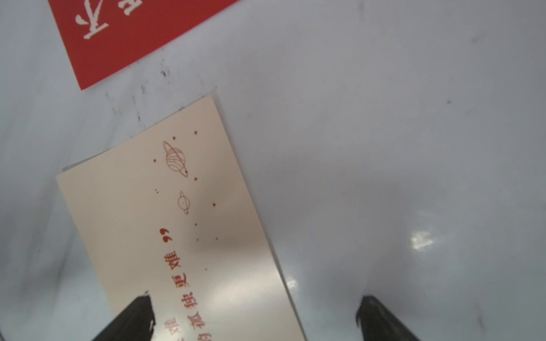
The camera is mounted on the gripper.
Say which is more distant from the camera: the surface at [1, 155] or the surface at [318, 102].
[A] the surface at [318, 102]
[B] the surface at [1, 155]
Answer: B
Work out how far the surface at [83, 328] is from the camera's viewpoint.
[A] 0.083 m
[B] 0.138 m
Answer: B
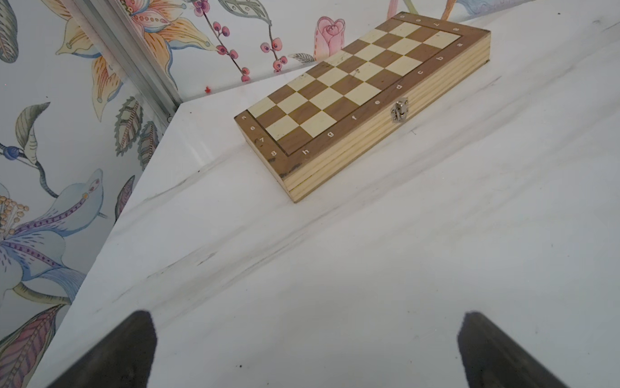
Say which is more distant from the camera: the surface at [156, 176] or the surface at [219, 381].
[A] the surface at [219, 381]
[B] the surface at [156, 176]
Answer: B
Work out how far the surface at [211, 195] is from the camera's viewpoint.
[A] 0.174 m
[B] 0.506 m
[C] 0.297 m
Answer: C
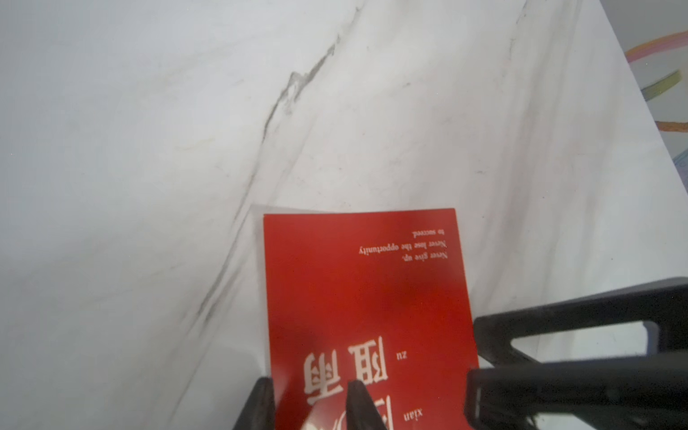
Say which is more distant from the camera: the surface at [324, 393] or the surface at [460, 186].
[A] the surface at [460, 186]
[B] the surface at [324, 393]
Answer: A
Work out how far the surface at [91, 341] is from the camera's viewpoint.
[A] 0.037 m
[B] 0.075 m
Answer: B
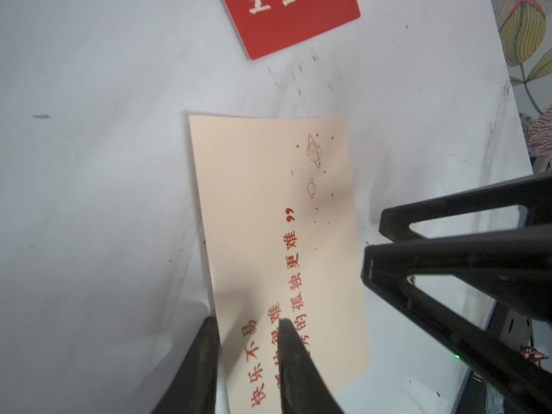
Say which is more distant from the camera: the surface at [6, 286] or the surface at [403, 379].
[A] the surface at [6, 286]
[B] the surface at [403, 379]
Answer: B
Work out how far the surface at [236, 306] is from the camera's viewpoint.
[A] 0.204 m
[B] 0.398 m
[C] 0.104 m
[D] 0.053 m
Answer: C
